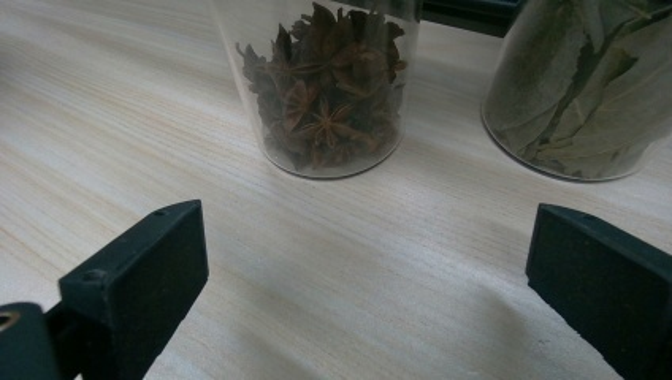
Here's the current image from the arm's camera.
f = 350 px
How far does the surface at x=412, y=274 sit from the bay leaf jar seen at x=585, y=87 in millimetres? No need to be exact.
Answer:
Roughly 77 millimetres in a straight line.
Depth order question: does the bay leaf jar seen at x=585, y=87 come after the surface at x=268, y=178 going away from the camera? True or false?
Answer:
False.
depth of the surface at x=412, y=274
(in millimetres) No need to be exact.
Answer:
I'd estimate 111 millimetres.
How far away from the viewer does the surface at x=536, y=53 sit in millimetres? No need to be exact.
Answer:
It's about 107 millimetres away.
Estimate how far from the lens the star anise jar seen at x=325, y=87 is. (in millimetres) No need to be exact.
Answer:
I'd estimate 104 millimetres.
how far apart the star anise jar seen at x=325, y=87 and the surface at x=268, y=178
(in millimetres) No need to be exact.
Answer:
Roughly 49 millimetres.
How far into the scene is the surface at x=498, y=233, counting from the camera in millimetres? No need to be exact.
Answer:
Depth: 118 millimetres.
Could you estimate how far the surface at x=614, y=363 is from the camera in millimetres? No need to be exact.
Answer:
Looks like 65 millimetres.
